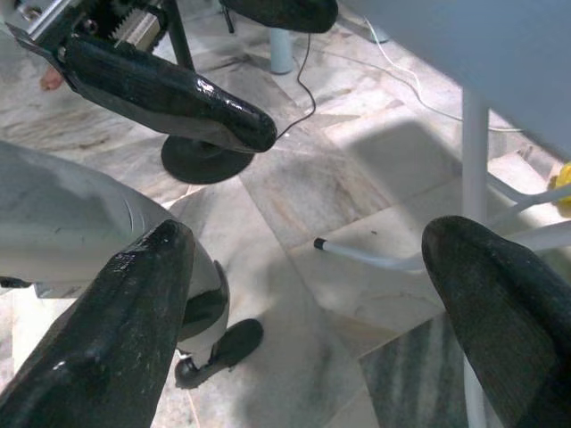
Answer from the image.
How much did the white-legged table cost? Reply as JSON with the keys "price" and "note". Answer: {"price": null, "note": "The photo doesn't show what the table cost."}
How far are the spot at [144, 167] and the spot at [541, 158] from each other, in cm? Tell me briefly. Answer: roughly 114.1 cm
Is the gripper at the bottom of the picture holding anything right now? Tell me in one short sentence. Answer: No, there is nothing between its two dark fingers.
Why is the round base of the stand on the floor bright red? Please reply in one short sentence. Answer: The round base is actually black, not red.
